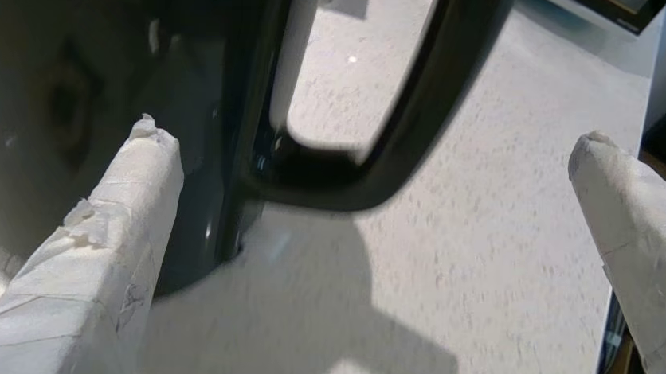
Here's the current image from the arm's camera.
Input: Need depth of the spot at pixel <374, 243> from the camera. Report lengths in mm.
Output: 296 millimetres from the camera.
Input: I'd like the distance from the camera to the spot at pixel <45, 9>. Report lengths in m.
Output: It's roughly 0.129 metres from the lens.
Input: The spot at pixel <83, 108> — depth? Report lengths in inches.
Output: Roughly 6.0 inches from the viewpoint.
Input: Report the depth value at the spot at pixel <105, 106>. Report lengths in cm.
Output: It's roughly 15.3 centimetres from the lens.
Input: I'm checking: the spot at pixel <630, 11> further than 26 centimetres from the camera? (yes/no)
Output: yes
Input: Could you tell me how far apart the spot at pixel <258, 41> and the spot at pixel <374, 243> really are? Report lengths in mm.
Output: Around 172 millimetres, point to point.
